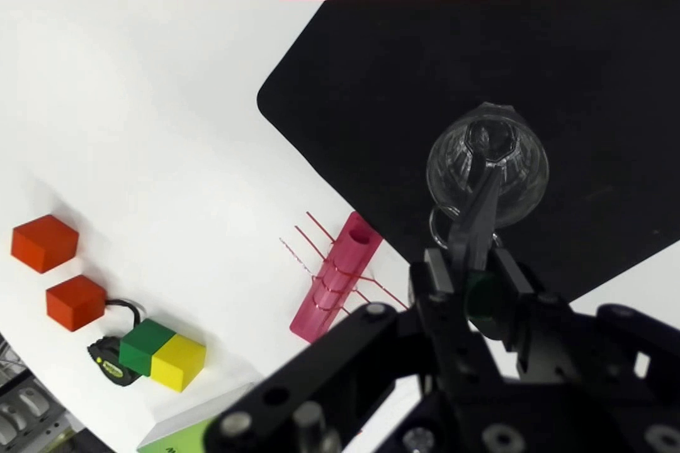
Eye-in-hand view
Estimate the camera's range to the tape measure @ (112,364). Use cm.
63.5 cm

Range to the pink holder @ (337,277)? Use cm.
47.2 cm

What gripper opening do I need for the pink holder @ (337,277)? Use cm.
4.4 cm

